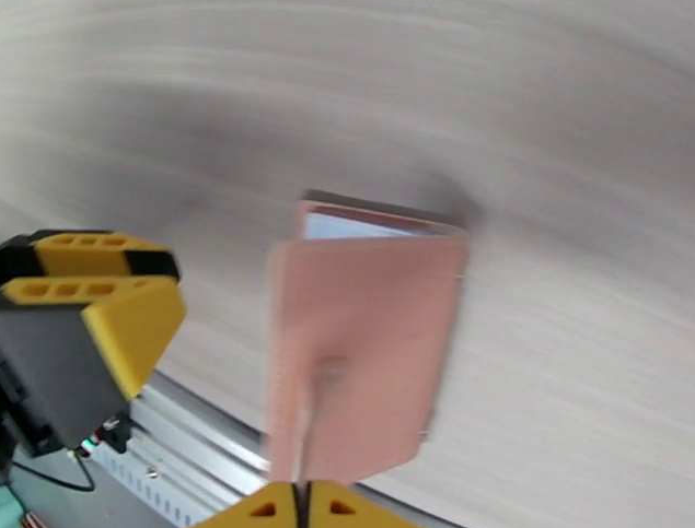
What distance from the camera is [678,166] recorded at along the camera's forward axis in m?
0.137

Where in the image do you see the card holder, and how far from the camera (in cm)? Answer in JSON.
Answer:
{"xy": [361, 342], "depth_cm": 15.0}

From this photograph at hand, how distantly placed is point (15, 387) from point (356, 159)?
16.3cm

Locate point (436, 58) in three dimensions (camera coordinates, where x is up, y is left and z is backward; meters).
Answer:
(0.083, -0.037, -0.169)

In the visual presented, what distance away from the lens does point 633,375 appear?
0.526 ft

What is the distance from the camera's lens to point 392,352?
0.532ft

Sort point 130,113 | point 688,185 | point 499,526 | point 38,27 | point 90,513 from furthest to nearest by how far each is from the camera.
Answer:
point 90,513 → point 38,27 → point 130,113 → point 499,526 → point 688,185

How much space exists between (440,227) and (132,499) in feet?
1.126

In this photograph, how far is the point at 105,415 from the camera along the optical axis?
0.135m

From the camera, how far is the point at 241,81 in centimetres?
20.7

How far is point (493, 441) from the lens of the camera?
0.634 ft

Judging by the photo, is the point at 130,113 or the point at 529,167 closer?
the point at 529,167

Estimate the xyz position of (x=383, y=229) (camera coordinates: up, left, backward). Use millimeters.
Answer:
(14, -15, -187)

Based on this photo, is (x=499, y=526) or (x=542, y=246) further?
(x=499, y=526)

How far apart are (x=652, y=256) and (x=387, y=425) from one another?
12.7 cm

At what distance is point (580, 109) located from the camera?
150 millimetres

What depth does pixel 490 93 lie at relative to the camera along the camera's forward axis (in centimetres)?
16.4

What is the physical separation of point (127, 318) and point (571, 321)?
0.165m
